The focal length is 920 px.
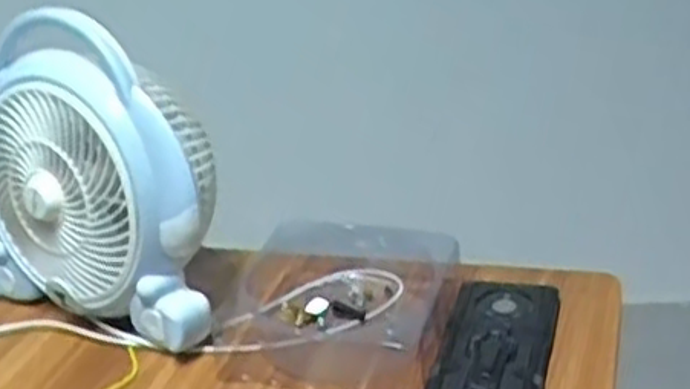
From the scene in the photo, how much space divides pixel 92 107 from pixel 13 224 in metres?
0.16

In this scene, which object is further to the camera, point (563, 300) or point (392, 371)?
point (563, 300)

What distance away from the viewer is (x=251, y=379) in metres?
0.72

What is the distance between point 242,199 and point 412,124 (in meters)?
0.45

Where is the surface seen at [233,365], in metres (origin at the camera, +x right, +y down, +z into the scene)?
(-0.090, 0.137, 0.739)

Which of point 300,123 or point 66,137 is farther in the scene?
point 300,123

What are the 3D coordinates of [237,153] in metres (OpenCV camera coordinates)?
(-0.138, -0.052, 1.189)

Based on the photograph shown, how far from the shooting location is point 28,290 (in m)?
0.84

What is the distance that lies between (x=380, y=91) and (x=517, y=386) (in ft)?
1.01

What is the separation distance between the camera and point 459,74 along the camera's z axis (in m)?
0.66

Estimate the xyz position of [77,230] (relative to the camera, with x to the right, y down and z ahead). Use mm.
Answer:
(-222, 30, 763)

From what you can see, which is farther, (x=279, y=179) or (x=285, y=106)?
(x=279, y=179)

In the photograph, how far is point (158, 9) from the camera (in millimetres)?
1422

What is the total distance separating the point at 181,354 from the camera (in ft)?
2.47

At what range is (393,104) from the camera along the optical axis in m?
0.83

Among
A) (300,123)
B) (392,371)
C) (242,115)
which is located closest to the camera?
(392,371)

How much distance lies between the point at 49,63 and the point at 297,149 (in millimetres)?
335

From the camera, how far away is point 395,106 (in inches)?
32.49

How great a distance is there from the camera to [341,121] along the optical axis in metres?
0.95

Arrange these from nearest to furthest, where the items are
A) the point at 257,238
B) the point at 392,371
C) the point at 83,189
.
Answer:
1. the point at 392,371
2. the point at 83,189
3. the point at 257,238

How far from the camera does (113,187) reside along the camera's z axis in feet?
2.45

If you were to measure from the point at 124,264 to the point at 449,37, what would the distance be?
1.075 ft

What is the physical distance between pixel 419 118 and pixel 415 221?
0.19 metres
